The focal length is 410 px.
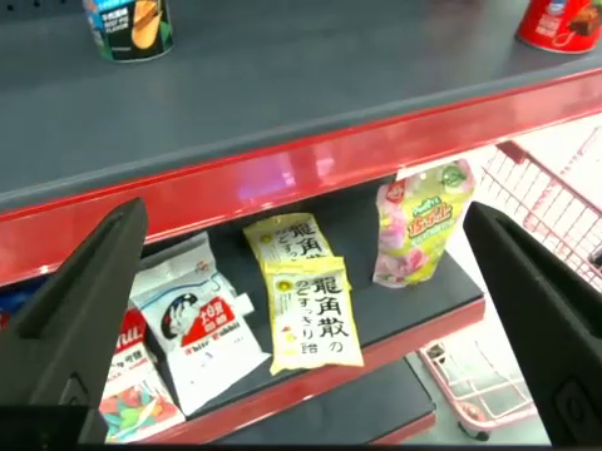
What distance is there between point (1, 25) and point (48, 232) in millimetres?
309

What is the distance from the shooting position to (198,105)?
290 millimetres

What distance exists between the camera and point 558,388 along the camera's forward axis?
0.091m

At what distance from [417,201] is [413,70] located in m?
0.292

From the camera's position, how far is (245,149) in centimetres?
26.0

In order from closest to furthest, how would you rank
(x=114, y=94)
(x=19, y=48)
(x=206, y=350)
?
(x=114, y=94)
(x=19, y=48)
(x=206, y=350)

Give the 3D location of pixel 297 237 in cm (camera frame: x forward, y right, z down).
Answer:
(72.3, -0.8, 2.2)

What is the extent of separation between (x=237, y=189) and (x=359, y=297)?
453 millimetres

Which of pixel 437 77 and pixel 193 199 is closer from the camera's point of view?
pixel 193 199

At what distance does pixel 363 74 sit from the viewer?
0.328 m

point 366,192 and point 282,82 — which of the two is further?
point 366,192

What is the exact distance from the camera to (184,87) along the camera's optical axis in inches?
12.22

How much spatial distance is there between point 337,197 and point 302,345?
323 millimetres

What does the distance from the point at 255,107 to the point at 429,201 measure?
0.391 metres

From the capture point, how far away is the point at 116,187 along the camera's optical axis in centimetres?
23.6

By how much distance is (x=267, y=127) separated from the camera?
10.62 inches

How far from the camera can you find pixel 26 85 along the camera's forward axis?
1.030ft

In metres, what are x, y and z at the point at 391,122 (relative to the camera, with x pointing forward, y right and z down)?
(0.295, 0.063, -0.073)

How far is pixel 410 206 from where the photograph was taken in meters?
0.599

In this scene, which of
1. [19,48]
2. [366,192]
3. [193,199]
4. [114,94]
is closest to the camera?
[193,199]

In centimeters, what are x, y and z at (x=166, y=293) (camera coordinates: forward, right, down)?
(59.2, -20.0, 10.1)

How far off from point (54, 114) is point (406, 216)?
1.504ft

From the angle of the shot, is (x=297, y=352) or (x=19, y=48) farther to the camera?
(x=297, y=352)
